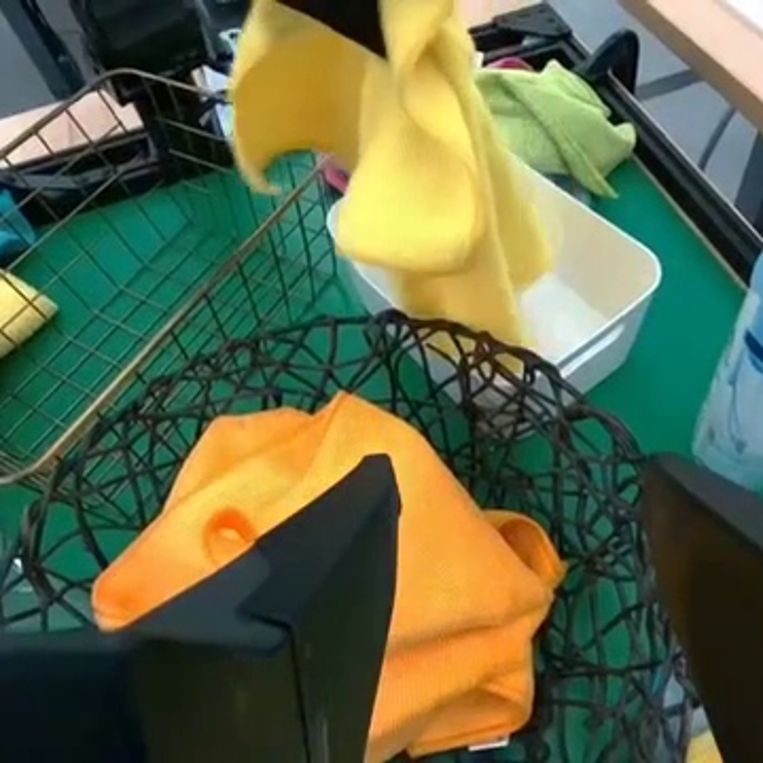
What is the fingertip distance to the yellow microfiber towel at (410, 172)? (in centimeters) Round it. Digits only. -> 19
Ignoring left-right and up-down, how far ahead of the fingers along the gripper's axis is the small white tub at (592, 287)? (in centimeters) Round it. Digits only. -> 37
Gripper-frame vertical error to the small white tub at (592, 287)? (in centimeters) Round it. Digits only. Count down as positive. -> 5
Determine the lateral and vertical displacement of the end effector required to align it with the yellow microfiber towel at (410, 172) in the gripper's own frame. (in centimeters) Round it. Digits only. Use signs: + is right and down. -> (-3, -4)
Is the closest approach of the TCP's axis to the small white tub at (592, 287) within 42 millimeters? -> No
